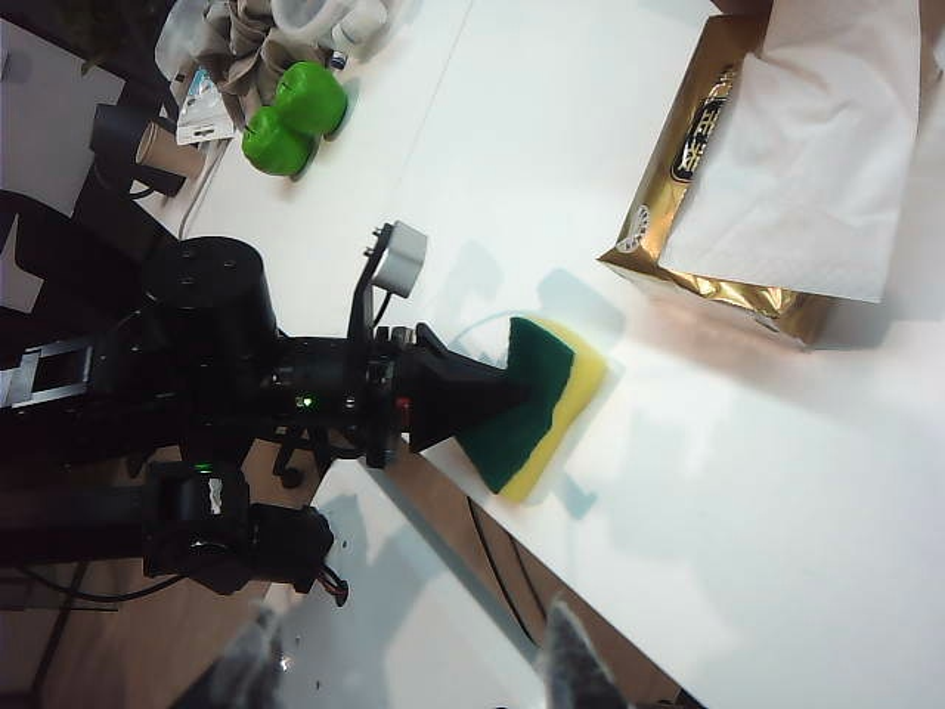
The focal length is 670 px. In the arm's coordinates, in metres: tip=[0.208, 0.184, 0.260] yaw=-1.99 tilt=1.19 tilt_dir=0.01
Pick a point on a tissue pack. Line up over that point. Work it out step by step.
Tissue pack: pixel (786, 313)
Where the gripper would land: (942, 661)
Error right in the image ~ -0.013 m
Error up in the image ~ 0.131 m
Image right, in the arm's axes = (cos(yaw), sin(yaw)) = (cos(-1.99), sin(-1.99)) = (-0.407, -0.913)
Image up, in the arm's axes = (-sin(yaw), cos(yaw)) = (0.913, -0.407)
Move = error right * image right + error up * image up = -0.013 * (-0.407, -0.913) + 0.131 * (0.913, -0.407) = (0.125, -0.041) m
Goal = tip + move = (0.208, 0.184) + (0.125, -0.041) = (0.333, 0.143) m
Length of the move = sqrt(0.125**2 + (-0.041)**2) = 0.132 m
Lined up before the move (within 0.02 m)? 0.132 >= 0.02, so no
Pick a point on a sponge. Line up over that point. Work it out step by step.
Sponge: pixel (510, 449)
Where the gripper would land: (942, 661)
Error right in the image ~ -0.206 m
Error up in the image ~ 0.122 m
Image right, in the arm's axes = (cos(yaw), sin(yaw)) = (cos(-1.99), sin(-1.99)) = (-0.407, -0.913)
Image up, in the arm's axes = (-sin(yaw), cos(yaw)) = (0.913, -0.407)
Move = error right * image right + error up * image up = -0.206 * (-0.407, -0.913) + 0.122 * (0.913, -0.407) = (0.195, 0.138) m
Goal = tip + move = (0.208, 0.184) + (0.195, 0.138) = (0.403, 0.322) m
Length of the move = sqrt(0.195**2 + 0.138**2) = 0.239 m
Lined up before the move (within 0.02 m)? 0.239 >= 0.02, so no
